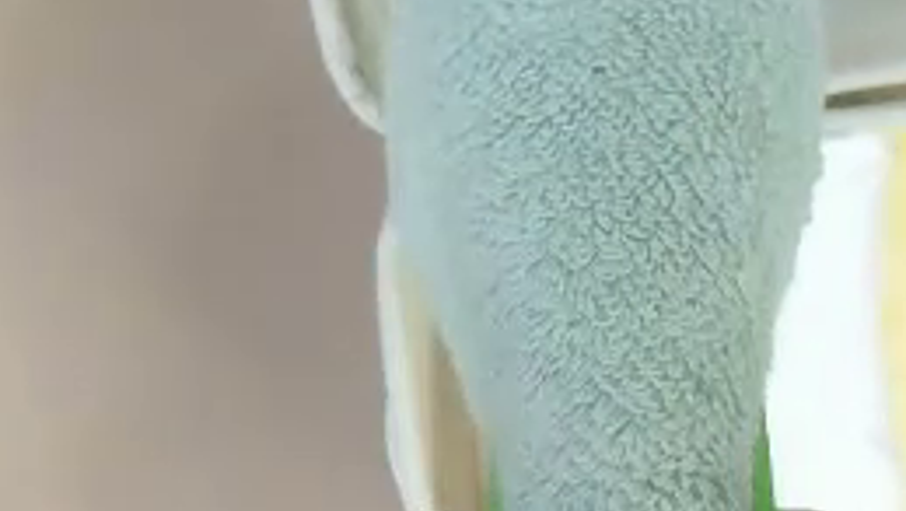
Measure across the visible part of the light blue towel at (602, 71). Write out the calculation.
Physical span ~ 4.6 cm
Edge pixels: (387, 81), (821, 62)
Span in the image = sqrt((821 - 387)**2 + (81 - 62)**2) = 434 px
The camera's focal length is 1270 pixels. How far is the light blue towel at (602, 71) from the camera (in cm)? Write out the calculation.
Depth = focal length * physical span / span in the image = 1270 * 4.6 / 434 = 13.5 cm
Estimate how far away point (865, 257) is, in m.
0.356
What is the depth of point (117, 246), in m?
0.463
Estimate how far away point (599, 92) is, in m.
0.120
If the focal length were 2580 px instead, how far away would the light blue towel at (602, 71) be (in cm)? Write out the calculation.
Depth = focal length * physical span / span in the image = 2580 * 4.6 / 434 = 27.3 cm
